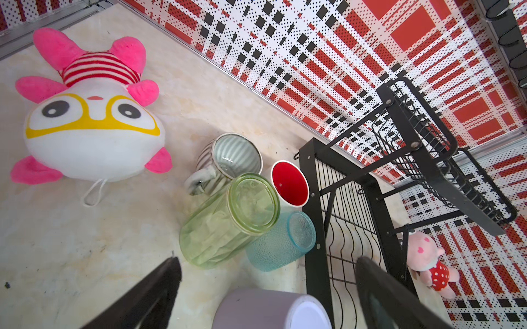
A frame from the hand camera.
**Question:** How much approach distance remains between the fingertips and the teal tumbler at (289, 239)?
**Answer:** 0.115 metres

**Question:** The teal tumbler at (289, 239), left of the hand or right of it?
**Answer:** right

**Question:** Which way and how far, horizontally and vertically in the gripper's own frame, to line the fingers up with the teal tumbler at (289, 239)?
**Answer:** right 0.032 metres, down 0.109 metres

